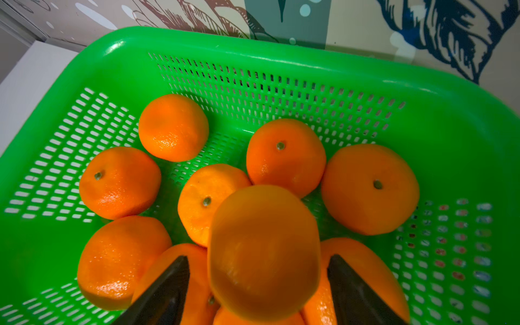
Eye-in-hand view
Next target the orange located at x=286, y=159: what gripper-frame move gets the fingertips there?
[1] right: 0.022 m, then up: 0.020 m, then forward: 0.076 m
[2] left: 0.022 m, then up: 0.020 m, then forward: 0.076 m
Answer: 1
If you want to line up with the green basket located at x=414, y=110, is it a left or a right move?
[1] left
[2] right
Answer: 2
How big a vertical shift, in the tool frame, aims the gripper at the green basket?
[1] up: 0.060 m
[2] down: 0.060 m
Answer: 1
